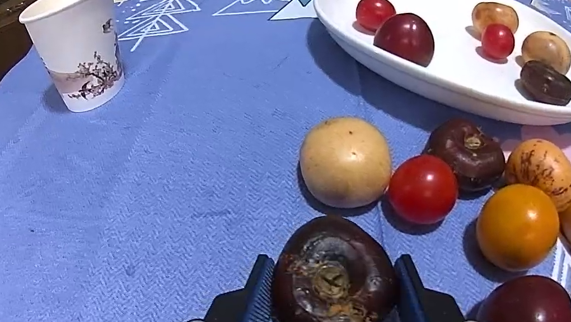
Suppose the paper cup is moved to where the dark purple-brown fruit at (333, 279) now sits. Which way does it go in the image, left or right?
right
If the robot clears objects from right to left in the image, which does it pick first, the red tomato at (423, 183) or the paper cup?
the red tomato
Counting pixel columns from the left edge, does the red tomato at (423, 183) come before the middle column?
no
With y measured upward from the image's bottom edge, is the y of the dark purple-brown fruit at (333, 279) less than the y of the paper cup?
yes
